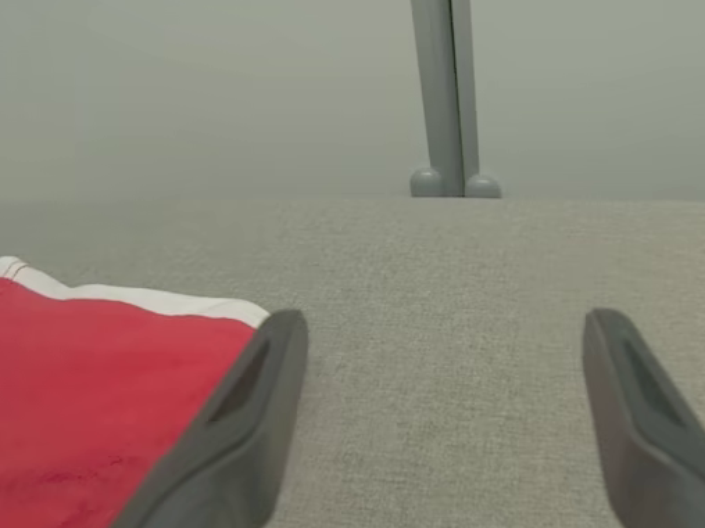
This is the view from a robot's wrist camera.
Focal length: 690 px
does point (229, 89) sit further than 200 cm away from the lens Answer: No.
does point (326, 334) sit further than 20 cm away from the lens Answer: Yes.
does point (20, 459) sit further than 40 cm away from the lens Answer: No.
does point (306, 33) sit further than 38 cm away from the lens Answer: Yes.
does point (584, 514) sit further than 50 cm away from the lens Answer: No.
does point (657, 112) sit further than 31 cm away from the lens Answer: Yes.
